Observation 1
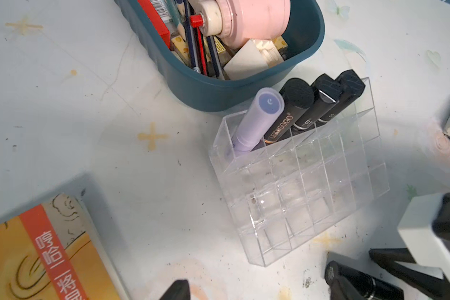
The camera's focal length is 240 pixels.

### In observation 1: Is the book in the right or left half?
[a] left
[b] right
[a]

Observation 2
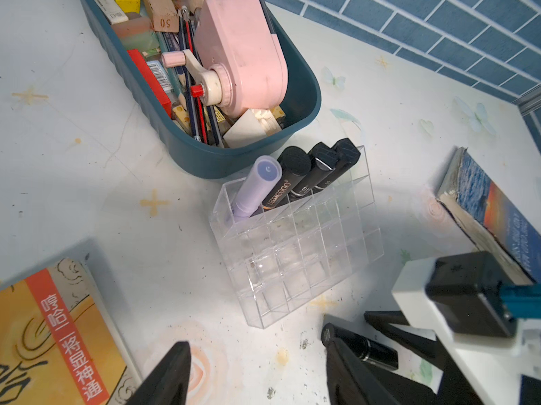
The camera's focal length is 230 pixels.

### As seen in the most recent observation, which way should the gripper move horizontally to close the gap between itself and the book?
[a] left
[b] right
[a]

